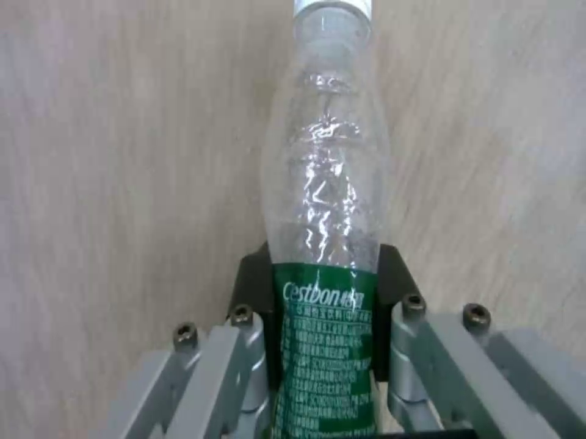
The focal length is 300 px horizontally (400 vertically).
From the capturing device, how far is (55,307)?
12.4 cm

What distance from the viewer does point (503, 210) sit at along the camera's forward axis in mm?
189

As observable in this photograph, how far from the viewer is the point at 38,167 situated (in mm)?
128

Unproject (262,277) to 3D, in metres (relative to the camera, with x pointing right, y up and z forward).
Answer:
(-0.011, -0.016, 0.109)

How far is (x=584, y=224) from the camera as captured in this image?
20.5cm

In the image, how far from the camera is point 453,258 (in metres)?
0.18

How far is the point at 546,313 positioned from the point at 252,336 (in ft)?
0.66

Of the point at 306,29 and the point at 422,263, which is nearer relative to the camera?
the point at 306,29

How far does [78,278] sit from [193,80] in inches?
3.35

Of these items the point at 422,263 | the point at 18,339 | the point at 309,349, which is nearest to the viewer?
the point at 309,349

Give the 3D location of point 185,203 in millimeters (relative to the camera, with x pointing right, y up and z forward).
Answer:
(-50, 5, 142)

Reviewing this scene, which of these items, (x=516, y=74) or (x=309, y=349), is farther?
(x=516, y=74)

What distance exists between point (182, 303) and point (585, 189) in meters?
0.27

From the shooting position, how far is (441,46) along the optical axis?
0.19 m

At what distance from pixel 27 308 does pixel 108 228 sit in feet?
0.12

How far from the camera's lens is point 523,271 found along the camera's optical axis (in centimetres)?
18.8

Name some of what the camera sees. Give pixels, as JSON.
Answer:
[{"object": "bottle", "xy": [326, 201]}]

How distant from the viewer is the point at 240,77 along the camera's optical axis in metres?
0.15
